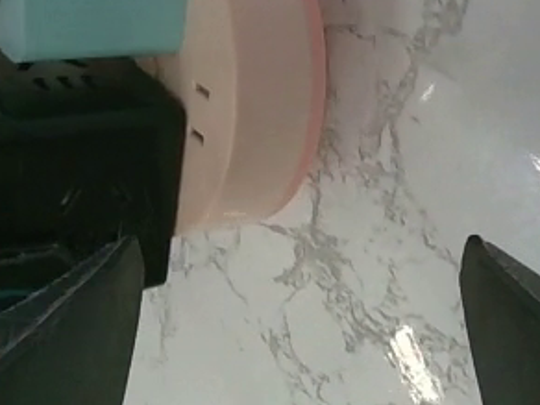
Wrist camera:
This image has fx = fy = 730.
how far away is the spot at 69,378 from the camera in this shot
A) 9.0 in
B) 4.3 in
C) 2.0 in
B
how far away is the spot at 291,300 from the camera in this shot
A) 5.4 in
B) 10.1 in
B
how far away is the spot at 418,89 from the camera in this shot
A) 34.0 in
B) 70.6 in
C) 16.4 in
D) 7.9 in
D
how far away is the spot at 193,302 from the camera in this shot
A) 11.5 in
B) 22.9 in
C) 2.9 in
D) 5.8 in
A
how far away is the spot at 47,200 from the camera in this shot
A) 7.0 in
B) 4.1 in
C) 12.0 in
A
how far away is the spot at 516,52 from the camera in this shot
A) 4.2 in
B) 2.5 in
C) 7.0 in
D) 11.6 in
C
